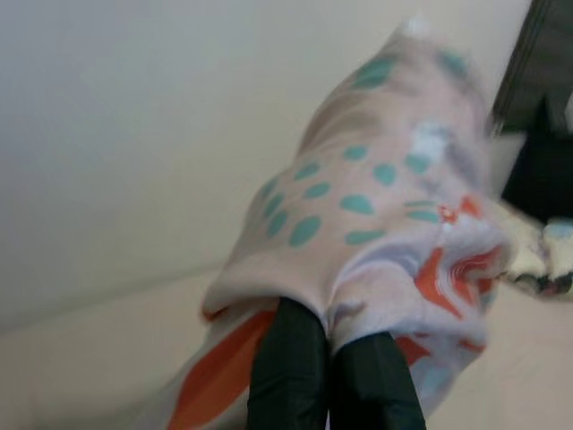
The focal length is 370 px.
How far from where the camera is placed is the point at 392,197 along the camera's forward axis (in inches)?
5.16

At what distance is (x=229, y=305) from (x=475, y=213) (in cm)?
10.8

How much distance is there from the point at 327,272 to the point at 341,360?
0.021 m

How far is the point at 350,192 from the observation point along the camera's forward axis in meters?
0.129

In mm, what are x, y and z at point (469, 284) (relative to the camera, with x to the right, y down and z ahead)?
(78, 30, 155)

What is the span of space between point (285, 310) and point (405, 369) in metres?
0.026

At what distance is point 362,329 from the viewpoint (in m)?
0.074

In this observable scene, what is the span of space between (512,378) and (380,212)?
912 mm

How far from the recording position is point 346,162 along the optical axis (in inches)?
5.92

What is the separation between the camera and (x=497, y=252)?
15.6 centimetres

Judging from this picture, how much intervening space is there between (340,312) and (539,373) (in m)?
0.999

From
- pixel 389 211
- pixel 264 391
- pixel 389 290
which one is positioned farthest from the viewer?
pixel 389 211

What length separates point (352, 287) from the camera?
3.28 inches

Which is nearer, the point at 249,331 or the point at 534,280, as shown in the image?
the point at 249,331

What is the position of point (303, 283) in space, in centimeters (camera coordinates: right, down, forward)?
(0.3, 1.6, 8.4)

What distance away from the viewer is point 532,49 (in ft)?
3.995

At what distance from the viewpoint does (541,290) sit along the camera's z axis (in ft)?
3.435

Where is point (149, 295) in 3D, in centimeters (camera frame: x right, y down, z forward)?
(-33.1, 19.4, 87.8)

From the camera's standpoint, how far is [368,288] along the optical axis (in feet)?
0.276

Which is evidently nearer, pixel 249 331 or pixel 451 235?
pixel 249 331

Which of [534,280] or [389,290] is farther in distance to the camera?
[534,280]

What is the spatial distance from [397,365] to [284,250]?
44 mm

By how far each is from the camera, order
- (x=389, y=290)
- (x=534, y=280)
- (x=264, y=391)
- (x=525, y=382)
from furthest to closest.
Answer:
(x=534, y=280), (x=525, y=382), (x=389, y=290), (x=264, y=391)
